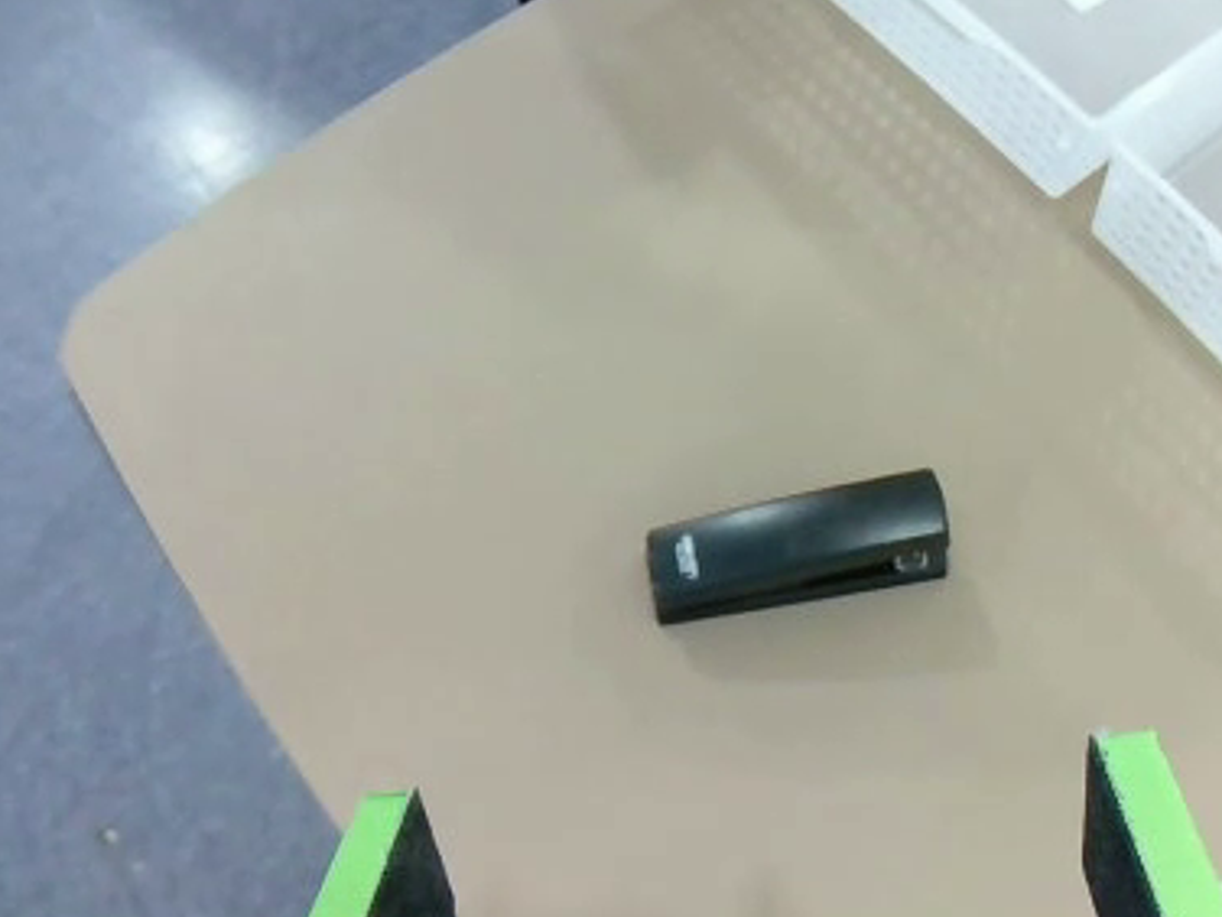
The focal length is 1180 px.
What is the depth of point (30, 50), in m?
1.83
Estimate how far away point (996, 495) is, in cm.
48.7
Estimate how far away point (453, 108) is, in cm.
56.8
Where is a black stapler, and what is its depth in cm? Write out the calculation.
Location: (801, 544)
Opposite edges: (647, 573), (948, 521)
Size in the image = sqrt((948 - 647)^2 + (573 - 521)^2) = 305 px
Real size: about 11.4 cm
Distance from the camera = focal length * real size / size in the image = 1180 * 11.4 / 305 = 44.1 cm
